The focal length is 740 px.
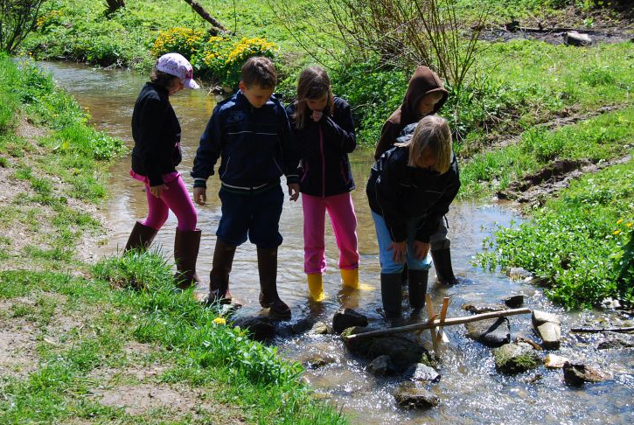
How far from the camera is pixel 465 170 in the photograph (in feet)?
30.7

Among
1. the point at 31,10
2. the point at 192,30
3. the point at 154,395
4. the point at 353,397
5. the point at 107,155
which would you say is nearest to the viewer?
the point at 154,395

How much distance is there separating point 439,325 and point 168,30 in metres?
16.5

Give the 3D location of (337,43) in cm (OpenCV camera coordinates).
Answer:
(37, -311, 1361)

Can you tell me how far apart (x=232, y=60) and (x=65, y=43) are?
7.67m

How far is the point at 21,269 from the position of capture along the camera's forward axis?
17.2 ft

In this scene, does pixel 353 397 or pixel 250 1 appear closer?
pixel 353 397

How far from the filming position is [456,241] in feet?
24.8

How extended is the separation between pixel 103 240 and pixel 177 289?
6.79 ft

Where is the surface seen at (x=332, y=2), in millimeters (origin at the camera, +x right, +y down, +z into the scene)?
(271, -3622, 12736)

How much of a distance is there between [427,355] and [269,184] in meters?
1.66

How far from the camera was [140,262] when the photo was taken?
555 centimetres

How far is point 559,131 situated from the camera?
9335 mm

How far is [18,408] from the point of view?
351cm

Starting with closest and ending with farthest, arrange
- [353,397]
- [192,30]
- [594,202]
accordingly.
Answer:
[353,397]
[594,202]
[192,30]

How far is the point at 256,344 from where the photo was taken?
4.49 metres

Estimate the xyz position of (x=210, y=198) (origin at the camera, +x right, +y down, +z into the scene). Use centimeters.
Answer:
(-132, -17, 914)

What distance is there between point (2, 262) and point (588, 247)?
479 cm

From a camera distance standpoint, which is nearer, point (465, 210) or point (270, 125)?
point (270, 125)

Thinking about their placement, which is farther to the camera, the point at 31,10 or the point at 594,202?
the point at 31,10

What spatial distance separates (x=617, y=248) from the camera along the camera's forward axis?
623cm

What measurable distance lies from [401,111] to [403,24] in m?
5.03

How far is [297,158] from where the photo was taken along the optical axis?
5600mm
